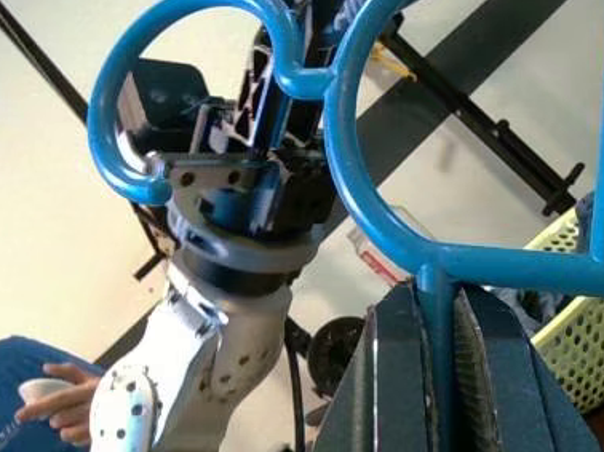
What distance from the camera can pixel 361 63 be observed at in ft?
0.385

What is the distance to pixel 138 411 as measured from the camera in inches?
11.47

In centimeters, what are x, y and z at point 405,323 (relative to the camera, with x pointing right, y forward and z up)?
(1.4, 8.7, -1.3)

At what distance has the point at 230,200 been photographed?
24.6cm

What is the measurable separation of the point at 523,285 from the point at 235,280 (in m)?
0.183

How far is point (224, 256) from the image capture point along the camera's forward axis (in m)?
0.253

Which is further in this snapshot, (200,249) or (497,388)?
(200,249)

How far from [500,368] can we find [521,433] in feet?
0.035

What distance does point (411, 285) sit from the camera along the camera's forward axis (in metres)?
0.099

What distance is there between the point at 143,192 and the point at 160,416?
146 millimetres

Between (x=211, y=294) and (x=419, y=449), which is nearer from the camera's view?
(x=419, y=449)

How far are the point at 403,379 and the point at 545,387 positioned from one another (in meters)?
0.018

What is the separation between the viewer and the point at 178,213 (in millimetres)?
248

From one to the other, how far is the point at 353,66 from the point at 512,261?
47 millimetres

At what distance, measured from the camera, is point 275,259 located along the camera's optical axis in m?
0.258

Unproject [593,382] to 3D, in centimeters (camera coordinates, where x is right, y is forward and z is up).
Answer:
(23.0, 48.5, -12.3)

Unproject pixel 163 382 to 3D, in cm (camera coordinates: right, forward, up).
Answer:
(-5.8, 28.6, -6.6)

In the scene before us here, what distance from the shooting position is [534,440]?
0.219 feet

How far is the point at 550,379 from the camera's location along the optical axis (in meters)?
0.078

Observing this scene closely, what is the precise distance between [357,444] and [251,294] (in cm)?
20.3
